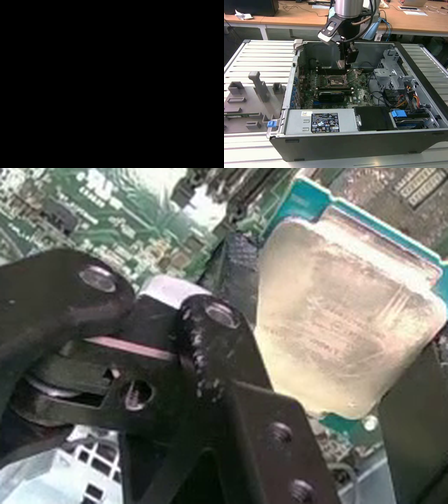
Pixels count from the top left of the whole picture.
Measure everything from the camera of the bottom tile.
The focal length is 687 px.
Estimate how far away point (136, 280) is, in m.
0.298
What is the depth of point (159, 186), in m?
0.273
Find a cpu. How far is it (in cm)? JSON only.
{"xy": [343, 308], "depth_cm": 14.6}
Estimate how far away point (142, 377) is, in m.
0.107
